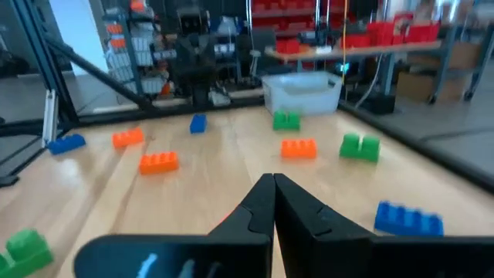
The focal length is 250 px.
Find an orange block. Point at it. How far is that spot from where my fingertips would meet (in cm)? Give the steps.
Where the fingertips would meet: pixel (272, 182), depth ≈ 10.9 cm
Orange block: pixel (297, 149), depth ≈ 44.8 cm
Forward = object depth - fingertip depth = 44.8 - 10.9 = 33.9 cm
Right of the fingertips ≈ 7.8 cm
Down from the fingertips ≈ -0.2 cm
Total distance = √(forward² + right² + down²) = √(33.9² + 7.8² + (-0.2)²) = 34.8 cm
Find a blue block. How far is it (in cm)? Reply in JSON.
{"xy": [402, 221], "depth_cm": 27.3}
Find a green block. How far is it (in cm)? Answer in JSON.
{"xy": [28, 255], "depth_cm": 26.2}
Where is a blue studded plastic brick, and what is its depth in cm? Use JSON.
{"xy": [199, 122], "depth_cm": 59.7}
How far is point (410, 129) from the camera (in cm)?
246.2
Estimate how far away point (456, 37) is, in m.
2.868
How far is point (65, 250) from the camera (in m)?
0.287
